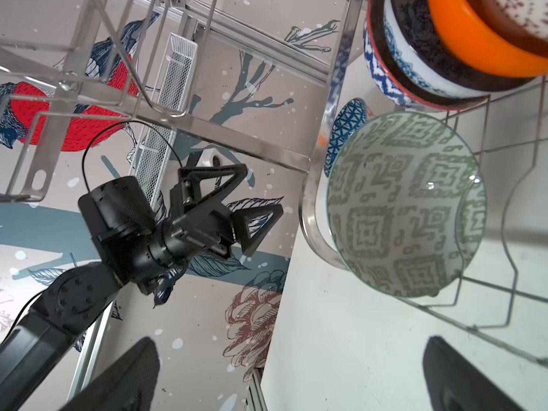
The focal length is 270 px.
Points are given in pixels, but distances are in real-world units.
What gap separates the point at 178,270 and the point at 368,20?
33.5cm

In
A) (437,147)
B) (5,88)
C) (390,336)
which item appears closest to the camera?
(437,147)

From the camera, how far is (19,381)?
0.977 ft

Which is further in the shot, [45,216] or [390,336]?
[45,216]

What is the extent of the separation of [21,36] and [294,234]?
2.260 ft

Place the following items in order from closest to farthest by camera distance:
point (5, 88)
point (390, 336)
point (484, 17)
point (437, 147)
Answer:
point (484, 17) < point (437, 147) < point (390, 336) < point (5, 88)

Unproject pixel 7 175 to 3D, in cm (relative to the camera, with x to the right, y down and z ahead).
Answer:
(-52.2, -5.6, 56.6)

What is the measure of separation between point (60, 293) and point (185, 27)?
540 millimetres

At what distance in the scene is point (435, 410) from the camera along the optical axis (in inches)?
3.36

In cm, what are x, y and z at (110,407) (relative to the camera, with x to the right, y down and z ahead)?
(-4.2, 4.9, 7.5)

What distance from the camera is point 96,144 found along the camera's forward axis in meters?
0.598

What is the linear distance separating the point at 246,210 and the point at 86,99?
23.2 cm

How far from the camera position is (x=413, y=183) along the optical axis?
0.724 feet

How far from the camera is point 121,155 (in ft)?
1.999

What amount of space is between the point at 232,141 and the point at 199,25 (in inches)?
21.58

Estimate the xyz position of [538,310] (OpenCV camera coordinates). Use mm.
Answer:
(180, 67, 173)

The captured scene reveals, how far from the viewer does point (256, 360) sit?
70.1 centimetres

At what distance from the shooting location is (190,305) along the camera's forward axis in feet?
2.154

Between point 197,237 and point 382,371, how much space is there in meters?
0.246

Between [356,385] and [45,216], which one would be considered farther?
[45,216]

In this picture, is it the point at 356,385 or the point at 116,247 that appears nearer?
the point at 356,385

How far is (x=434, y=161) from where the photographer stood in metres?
0.205

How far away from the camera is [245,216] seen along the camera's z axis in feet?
1.274
